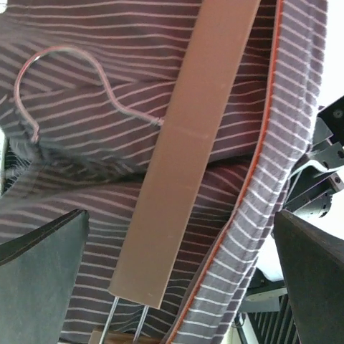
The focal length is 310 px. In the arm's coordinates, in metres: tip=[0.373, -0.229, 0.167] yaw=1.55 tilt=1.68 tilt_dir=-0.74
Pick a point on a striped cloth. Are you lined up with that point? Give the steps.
Striped cloth: at (96, 143)
Spot straight below the gripper: (180, 215)
Gap right in the picture: about -0.010 m
Gap up in the picture: about -0.034 m, ignoring height (the point only appears above the landing spot because of the viewpoint)
Picture right, in the arm's axes = (cos(yaw), sin(yaw)) = (cos(1.55), sin(1.55)) = (0.021, 1.000)
Picture up, in the arm's axes = (-sin(yaw), cos(yaw)) = (-1.000, 0.021)
Move = gap right * picture right + gap up * picture up = -0.010 * (0.021, 1.000) + (-0.034) * (-1.000, 0.021) = (0.034, -0.011) m
Goal = tip + move = (0.373, -0.229) + (0.034, -0.011) = (0.407, -0.240) m
Length of the move = sqrt(0.034^2 + (-0.011)^2) = 0.036 m
Lined up (within 0.02 m)? 0.036 >= 0.02, so no
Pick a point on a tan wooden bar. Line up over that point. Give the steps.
Tan wooden bar: at (188, 143)
Spot straight below the gripper: (180, 215)
Gap right in the picture: about -0.002 m
Gap up in the picture: about -0.035 m, ignoring height (the point only appears above the landing spot because of the viewpoint)
Picture right, in the arm's axes = (cos(yaw), sin(yaw)) = (cos(1.55), sin(1.55)) = (0.021, 1.000)
Picture up, in the arm's axes = (-sin(yaw), cos(yaw)) = (-1.000, 0.021)
Move = gap right * picture right + gap up * picture up = -0.002 * (0.021, 1.000) + (-0.035) * (-1.000, 0.021) = (0.035, -0.003) m
Goal = tip + move = (0.373, -0.229) + (0.035, -0.003) = (0.408, -0.232) m
Length of the move = sqrt(0.035^2 + (-0.003)^2) = 0.035 m
Already lined up (within 0.02 m)? 0.035 >= 0.02, so no
